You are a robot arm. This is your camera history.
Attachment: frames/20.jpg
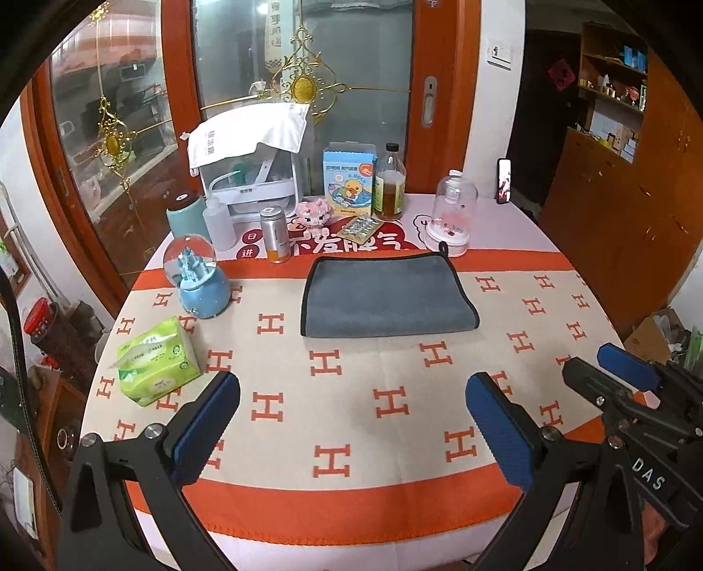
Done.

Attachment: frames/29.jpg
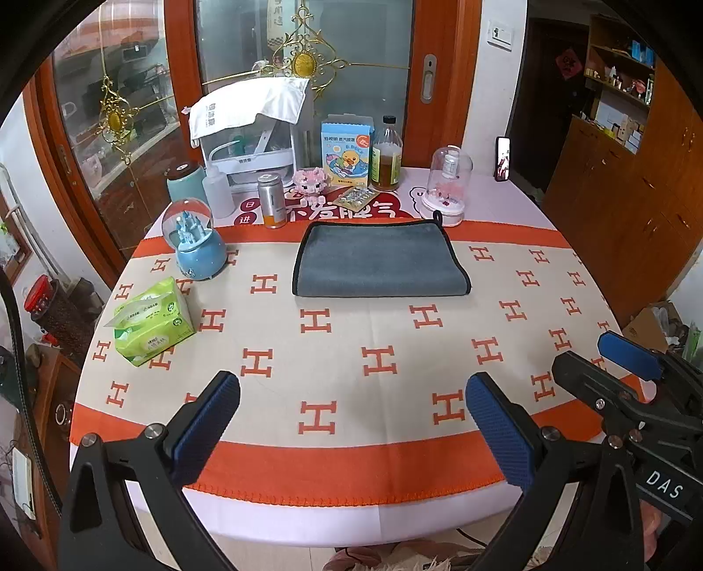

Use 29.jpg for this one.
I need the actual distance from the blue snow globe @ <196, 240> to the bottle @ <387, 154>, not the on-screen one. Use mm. Roughly 462 mm in a straight line.
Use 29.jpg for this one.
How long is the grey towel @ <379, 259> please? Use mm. It measures roughly 298 mm.
